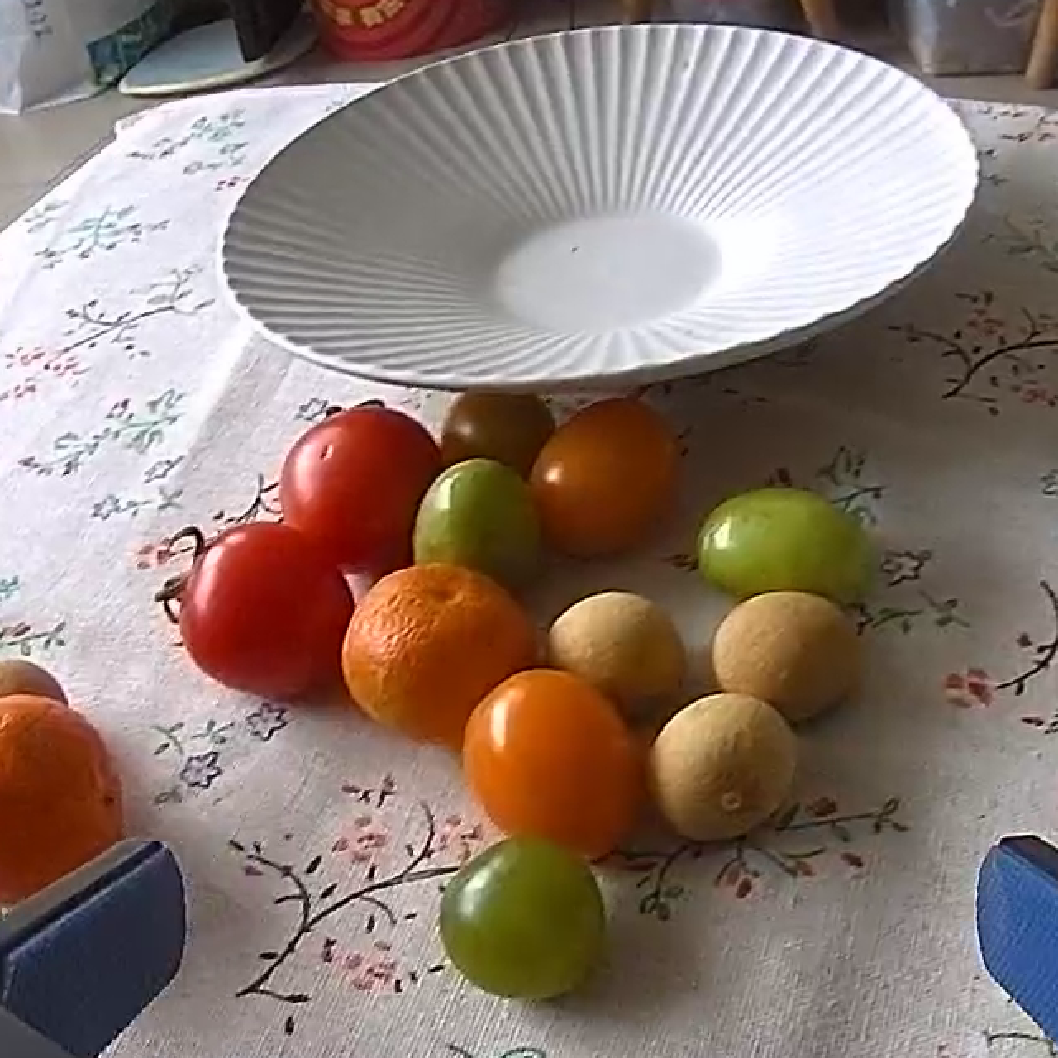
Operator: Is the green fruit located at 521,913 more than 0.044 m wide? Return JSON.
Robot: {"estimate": false}
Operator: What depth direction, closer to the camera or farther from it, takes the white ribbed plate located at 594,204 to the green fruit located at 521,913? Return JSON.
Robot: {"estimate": "closer"}
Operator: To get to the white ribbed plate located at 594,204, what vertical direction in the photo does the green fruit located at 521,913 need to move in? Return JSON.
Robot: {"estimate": "up"}
